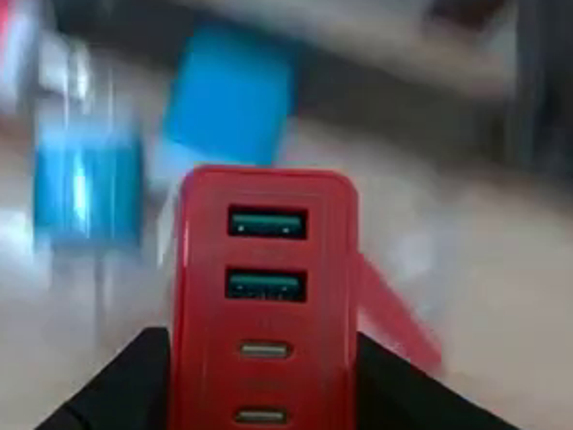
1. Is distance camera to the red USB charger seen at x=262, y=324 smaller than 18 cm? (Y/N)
Y.
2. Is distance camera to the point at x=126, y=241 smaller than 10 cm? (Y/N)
N.
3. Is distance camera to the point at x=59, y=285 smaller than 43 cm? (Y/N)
Y.
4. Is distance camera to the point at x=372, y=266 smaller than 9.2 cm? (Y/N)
N.
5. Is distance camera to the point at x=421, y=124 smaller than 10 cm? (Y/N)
N.
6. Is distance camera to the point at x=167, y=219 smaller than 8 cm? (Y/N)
N.
